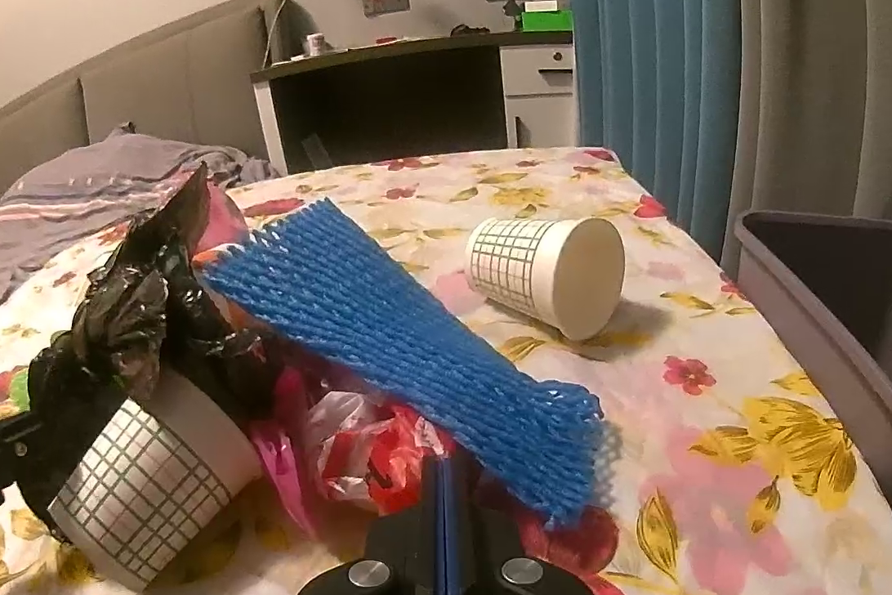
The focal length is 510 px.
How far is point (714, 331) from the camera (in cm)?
26.9
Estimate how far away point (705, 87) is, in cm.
49.2
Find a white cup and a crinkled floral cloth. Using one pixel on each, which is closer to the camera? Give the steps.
White cup: at (554, 271), depth: about 24.5 cm
Crinkled floral cloth: at (749, 507), depth: about 17.1 cm
Comparison: 17.1 < 24.5
Answer: crinkled floral cloth
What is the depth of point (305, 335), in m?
0.185
